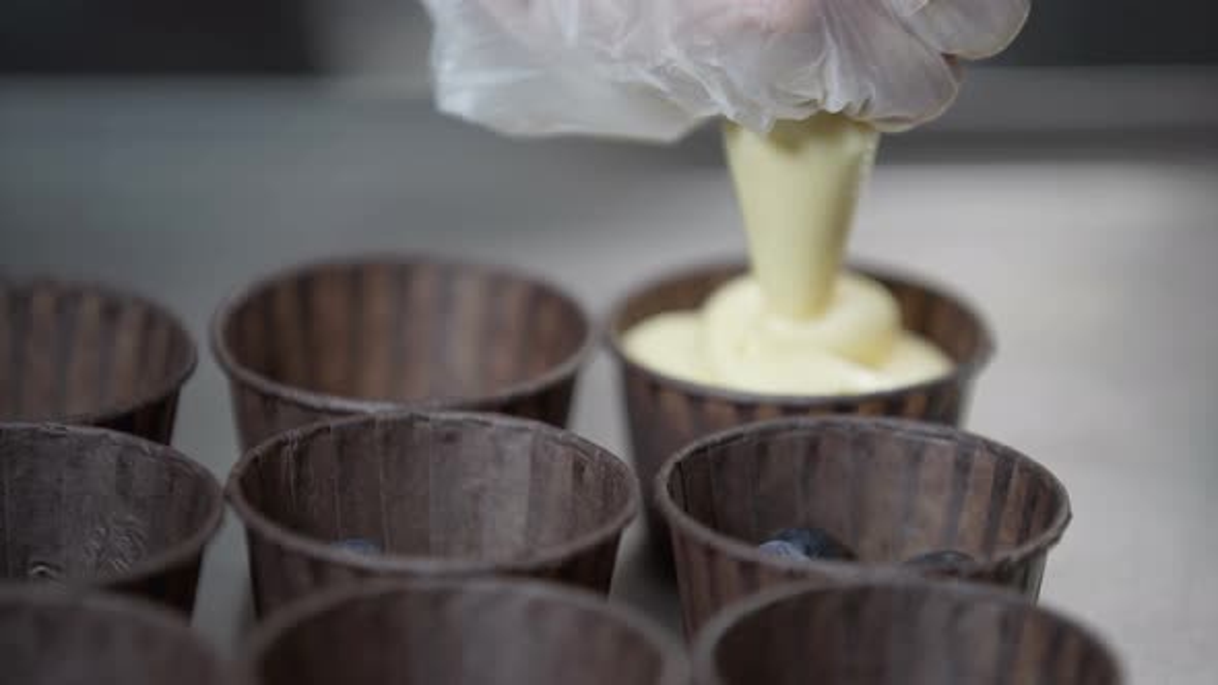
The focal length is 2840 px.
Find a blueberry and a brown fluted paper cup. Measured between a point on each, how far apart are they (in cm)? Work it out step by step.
Blueberry: at (814, 543), depth ≈ 46.0 cm
Brown fluted paper cup: at (430, 504), depth ≈ 47.0 cm
Difference in the image plane ≈ 6.3 cm
Depth difference = 47.0 − 46.0 = 1.0 cm
Distance = √(difference in the image plane² + depth difference²) = √(6.3² + 1.0²) = 6.4 cm
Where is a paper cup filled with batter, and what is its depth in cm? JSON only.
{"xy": [725, 409], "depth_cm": 49.9}
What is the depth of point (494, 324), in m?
0.57
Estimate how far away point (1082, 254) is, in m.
0.66
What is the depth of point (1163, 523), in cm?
54.3
